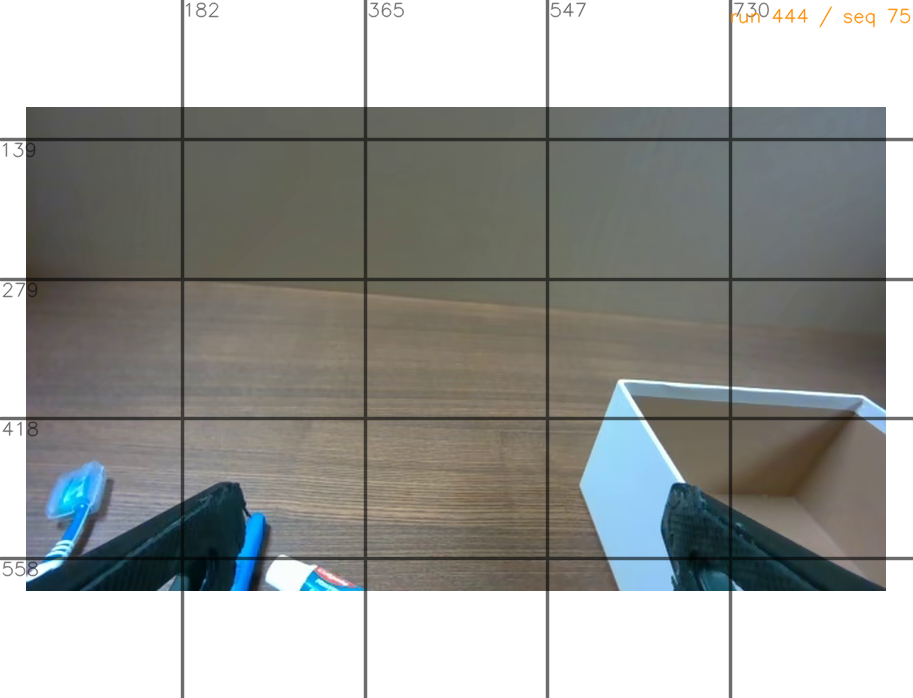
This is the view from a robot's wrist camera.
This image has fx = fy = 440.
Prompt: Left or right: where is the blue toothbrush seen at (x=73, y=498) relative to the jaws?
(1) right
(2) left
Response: (2) left

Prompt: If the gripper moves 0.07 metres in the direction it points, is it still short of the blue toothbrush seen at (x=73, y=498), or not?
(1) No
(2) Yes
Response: (2) Yes

